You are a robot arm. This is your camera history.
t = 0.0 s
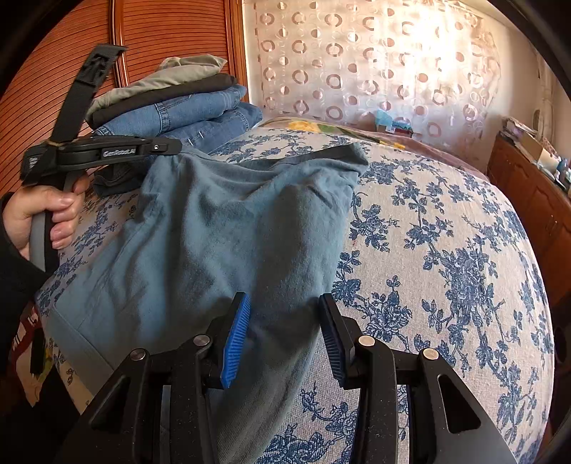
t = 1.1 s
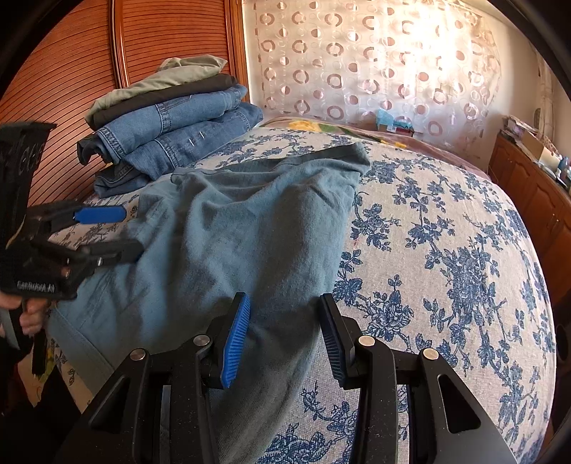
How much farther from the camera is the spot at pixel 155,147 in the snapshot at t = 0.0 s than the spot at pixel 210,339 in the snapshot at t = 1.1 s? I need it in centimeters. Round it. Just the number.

8

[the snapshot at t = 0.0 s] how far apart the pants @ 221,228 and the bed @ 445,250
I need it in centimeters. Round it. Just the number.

19

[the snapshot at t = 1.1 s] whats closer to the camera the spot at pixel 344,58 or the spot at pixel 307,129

spot at pixel 307,129

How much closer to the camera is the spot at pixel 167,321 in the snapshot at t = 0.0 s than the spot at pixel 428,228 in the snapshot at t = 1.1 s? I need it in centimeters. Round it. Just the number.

6

